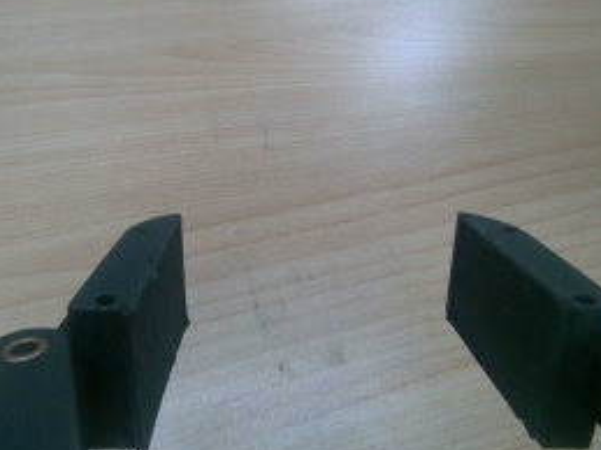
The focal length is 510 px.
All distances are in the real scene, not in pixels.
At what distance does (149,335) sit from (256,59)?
0.199 metres

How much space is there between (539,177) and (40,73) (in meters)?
0.231

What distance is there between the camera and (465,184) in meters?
0.215

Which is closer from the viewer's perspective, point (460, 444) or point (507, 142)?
point (460, 444)

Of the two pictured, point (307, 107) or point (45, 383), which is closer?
point (45, 383)

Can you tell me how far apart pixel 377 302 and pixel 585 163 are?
12.2 centimetres

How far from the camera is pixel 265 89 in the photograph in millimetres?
238

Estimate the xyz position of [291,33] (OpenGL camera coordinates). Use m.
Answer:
(-0.005, 0.101, -0.264)

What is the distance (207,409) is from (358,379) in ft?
0.160

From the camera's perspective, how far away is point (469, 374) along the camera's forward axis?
16.8 cm

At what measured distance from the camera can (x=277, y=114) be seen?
22.9 centimetres

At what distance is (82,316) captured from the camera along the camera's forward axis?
0.067m

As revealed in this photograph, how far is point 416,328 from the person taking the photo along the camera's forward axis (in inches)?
6.92

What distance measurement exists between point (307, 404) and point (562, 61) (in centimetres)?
22.4

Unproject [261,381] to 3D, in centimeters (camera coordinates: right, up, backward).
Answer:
(-1.3, -5.0, -16.0)

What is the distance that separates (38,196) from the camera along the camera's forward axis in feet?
0.629

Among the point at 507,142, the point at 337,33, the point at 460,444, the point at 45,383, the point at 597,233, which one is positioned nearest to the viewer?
the point at 45,383

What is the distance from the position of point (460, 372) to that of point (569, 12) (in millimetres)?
236

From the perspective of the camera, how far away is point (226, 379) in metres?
0.159

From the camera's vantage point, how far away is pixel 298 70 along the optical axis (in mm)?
248

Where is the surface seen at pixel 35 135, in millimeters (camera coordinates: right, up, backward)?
(-114, 39, -209)

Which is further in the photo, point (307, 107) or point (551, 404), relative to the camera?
point (307, 107)

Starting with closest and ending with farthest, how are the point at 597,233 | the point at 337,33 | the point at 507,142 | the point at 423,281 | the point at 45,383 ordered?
the point at 45,383
the point at 423,281
the point at 597,233
the point at 507,142
the point at 337,33
